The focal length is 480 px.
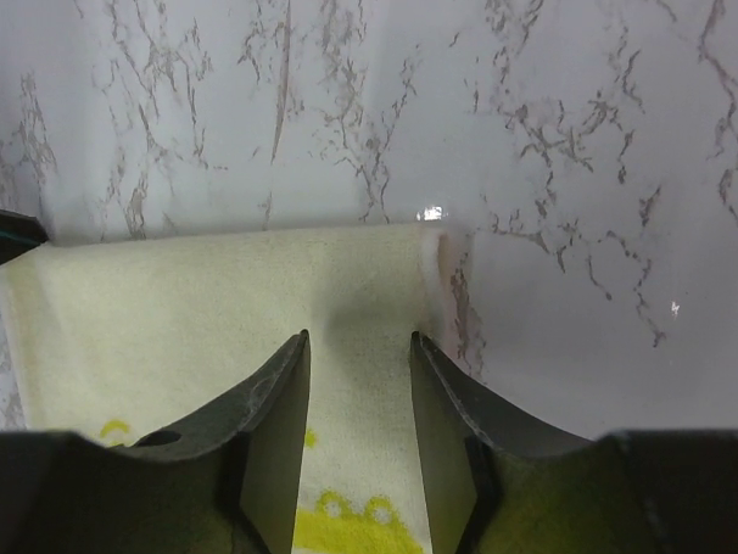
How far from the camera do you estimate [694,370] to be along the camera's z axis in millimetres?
119

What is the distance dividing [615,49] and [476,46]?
0.114 feet

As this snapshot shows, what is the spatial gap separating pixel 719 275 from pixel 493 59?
7.9cm

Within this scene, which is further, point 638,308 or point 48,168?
point 48,168

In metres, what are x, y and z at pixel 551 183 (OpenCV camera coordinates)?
(0.049, -0.025, 0.128)

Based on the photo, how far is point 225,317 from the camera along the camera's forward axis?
184 millimetres

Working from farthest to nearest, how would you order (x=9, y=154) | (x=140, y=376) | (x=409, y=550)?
(x=9, y=154) > (x=140, y=376) > (x=409, y=550)

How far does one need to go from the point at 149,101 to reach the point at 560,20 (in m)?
0.155

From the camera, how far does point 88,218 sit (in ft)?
0.733

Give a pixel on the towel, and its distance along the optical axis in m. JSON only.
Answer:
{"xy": [199, 303], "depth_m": 0.189}

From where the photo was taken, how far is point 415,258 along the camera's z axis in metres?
0.145

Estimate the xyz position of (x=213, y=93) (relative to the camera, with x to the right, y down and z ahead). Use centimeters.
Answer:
(-5.8, -6.8, 17.6)

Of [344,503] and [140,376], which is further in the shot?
[140,376]

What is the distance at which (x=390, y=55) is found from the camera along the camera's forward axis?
0.142 m

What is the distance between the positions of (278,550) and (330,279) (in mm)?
85

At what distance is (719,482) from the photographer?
32mm

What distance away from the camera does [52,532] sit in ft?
0.109

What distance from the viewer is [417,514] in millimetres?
161
